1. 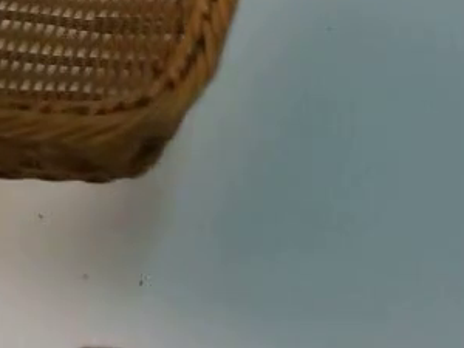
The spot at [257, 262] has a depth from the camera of 472 mm.
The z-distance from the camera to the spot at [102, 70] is 419 mm.
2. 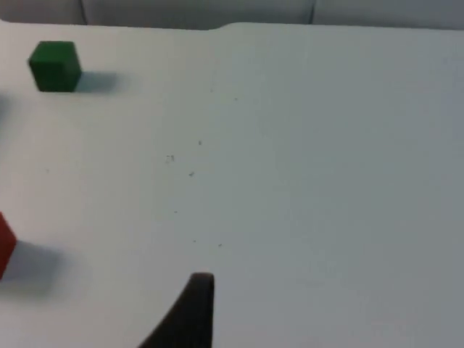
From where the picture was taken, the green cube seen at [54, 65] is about 604 mm away.
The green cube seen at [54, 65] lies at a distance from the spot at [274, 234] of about 380 mm.
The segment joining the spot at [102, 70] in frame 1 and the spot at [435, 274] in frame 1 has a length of 192 mm.
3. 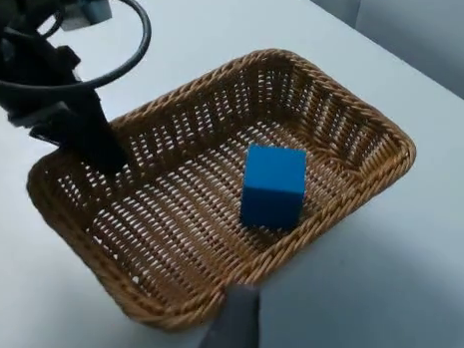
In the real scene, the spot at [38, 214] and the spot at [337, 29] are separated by 506 mm, point to point.
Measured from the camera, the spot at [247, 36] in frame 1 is 581 mm away.
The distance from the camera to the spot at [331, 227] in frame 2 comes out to 480 mm.
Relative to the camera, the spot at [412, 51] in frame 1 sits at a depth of 577 mm.
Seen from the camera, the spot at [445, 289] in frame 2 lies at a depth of 432 mm.
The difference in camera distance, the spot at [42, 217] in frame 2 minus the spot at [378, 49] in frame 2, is -223 mm.
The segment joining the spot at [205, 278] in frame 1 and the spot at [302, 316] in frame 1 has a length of 50 mm.
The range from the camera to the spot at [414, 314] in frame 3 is 569 mm.
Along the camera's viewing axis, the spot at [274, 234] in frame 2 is 474 mm out.
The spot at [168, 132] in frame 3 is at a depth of 588 mm.
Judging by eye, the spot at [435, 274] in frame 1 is 473 mm from the camera.
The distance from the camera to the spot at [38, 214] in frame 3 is 628 mm.
